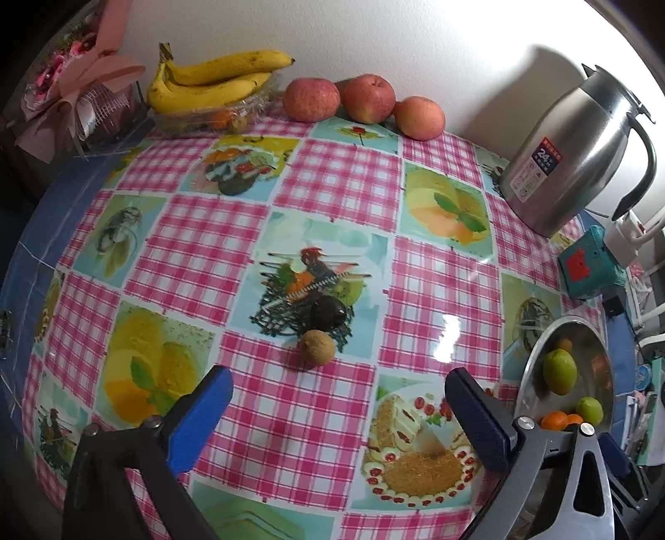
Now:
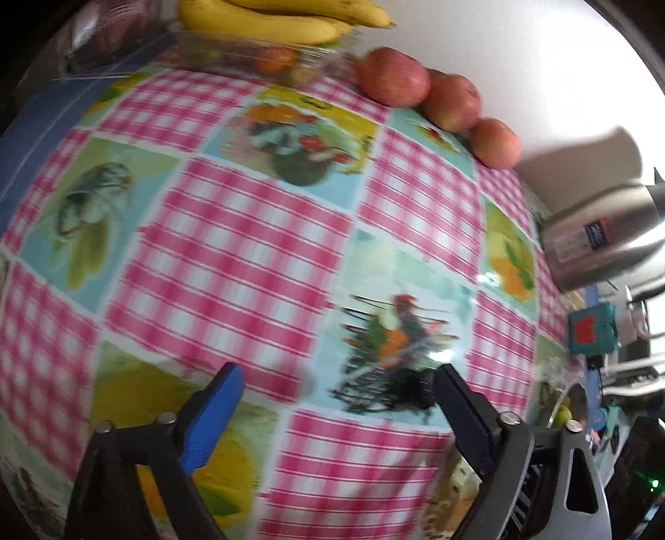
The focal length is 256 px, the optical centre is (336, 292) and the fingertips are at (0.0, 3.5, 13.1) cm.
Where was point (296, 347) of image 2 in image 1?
[229, 289]
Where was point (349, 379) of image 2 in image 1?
[264, 309]
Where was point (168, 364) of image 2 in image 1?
[155, 308]
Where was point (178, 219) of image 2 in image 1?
[166, 230]
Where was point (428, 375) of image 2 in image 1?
[322, 303]
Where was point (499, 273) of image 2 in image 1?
[427, 220]
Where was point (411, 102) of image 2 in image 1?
[326, 112]
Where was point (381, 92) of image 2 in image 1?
[300, 114]
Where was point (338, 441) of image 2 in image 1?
[255, 357]
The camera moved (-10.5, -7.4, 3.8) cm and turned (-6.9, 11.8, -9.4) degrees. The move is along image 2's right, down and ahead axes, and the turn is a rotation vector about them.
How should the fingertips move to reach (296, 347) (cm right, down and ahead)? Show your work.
Match in image 1: (229, 289)
Lens distortion: too large to triangulate
Depth by eye ≈ 13.9 cm
Right of the camera = (x - centre x) × depth / focal length = (296 - 336) × 13.9 / 256 = -2.2 cm
Down from the camera = (y - centre y) × depth / focal length = (347 - 292) × 13.9 / 256 = 3.0 cm
From the fingertips = (right, down, depth) - fingertips = (-2.2, 3.0, 13.9) - (0.0, 3.5, 13.1) = (-2.2, -0.5, 0.8) cm
Is that point where the fingertips would close? maybe
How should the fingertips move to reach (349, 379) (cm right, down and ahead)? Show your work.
Match in image 1: (264, 309)
Lens distortion: small
Without the rotation = (264, 309) rotated by (6.9, -11.8, 9.4) degrees = (203, 261)
Parallax in x = 203 - 349 = -146 px
Pixels from centre = 203 - 336 = -133 px
Depth = (focal length × move right - pixels from centre × move ahead) / parallax = (256 × (-10.5) - (-133) × 3.8) / (-146) = (-2688 - (-505.4)) / (-146) = -2182.6 / (-146) = 14.9 cm
Right of the camera ≈ 0.8 cm
Down from the camera ≈ 5.3 cm
From the fingertips = (right, down, depth) - fingertips = (0.8, 5.3, 14.9) - (0.0, 3.5, 13.1) = (0.8, 1.8, 1.8) cm
Is that point where the fingertips would close? no
